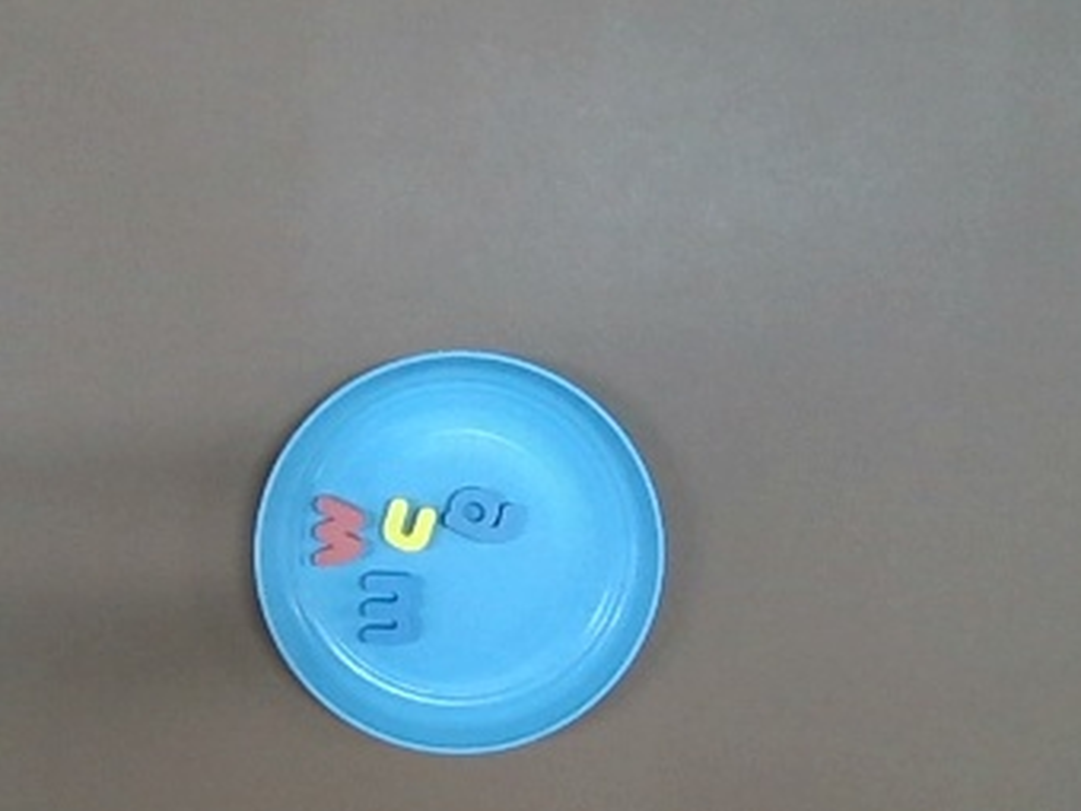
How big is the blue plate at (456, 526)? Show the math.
True span ~ 19.8 cm
Edges: (255, 553), (662, 553)
Apparent span = 662 - 255 = 407 px
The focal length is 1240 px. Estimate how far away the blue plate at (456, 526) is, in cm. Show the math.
Distance from the camera = focal length * true span / apparent span = 1240 * 19.8 / 407 = 60.3 cm
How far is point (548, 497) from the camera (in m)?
0.610
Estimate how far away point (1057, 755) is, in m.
0.623
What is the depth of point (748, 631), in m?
0.620
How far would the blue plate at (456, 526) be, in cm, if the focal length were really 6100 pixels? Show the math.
Distance from the camera = focal length * true span / apparent span = 6100 * 19.8 / 407 = 296.8 cm
